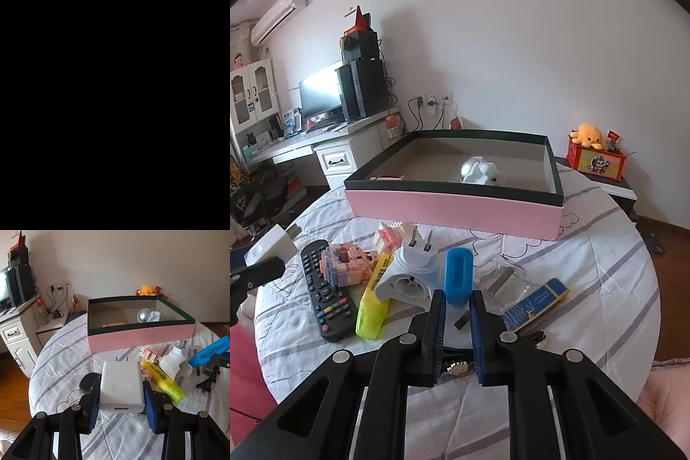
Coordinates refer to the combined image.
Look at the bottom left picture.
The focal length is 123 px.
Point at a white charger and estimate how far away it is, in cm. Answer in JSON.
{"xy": [121, 384], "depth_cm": 10.4}
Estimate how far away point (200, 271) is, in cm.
124.0
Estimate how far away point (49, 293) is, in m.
1.050
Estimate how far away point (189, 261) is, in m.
1.132
